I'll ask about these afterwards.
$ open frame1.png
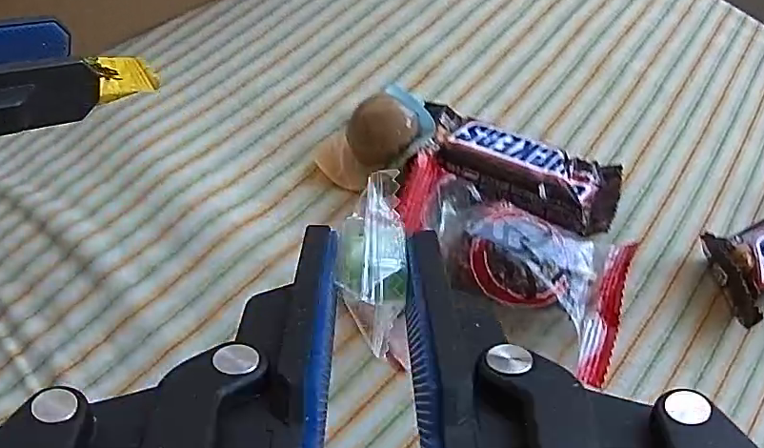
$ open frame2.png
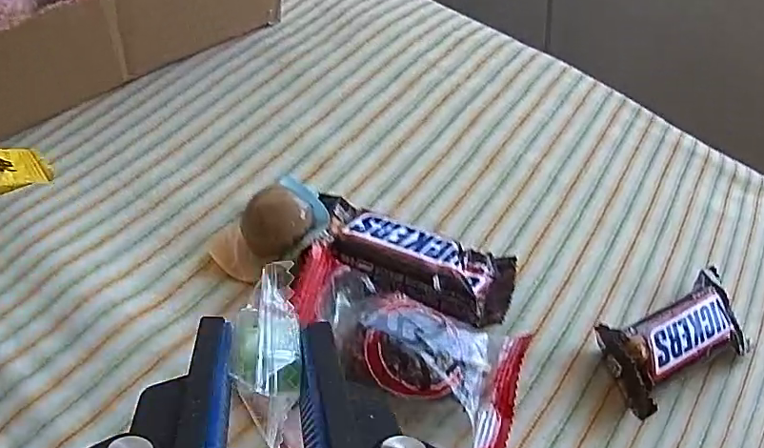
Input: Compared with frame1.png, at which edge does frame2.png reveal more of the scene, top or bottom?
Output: top
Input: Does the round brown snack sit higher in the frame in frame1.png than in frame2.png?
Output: yes
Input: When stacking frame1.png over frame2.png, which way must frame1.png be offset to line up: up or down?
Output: down
